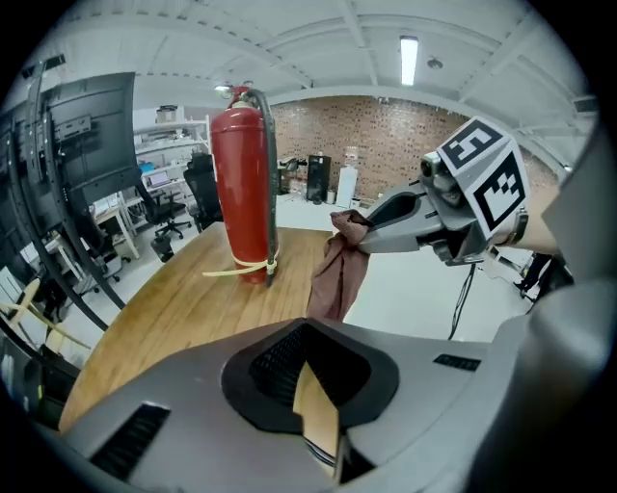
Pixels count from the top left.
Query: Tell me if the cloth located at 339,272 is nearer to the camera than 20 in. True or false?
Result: true
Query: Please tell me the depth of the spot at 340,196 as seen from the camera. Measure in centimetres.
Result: 303.1 cm.
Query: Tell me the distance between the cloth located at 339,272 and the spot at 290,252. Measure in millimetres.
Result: Approximately 346 mm.
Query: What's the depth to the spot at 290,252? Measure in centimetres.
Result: 50.2 cm.
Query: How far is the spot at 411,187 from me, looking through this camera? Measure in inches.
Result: About 6.0 in.
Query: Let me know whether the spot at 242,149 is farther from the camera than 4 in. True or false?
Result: true
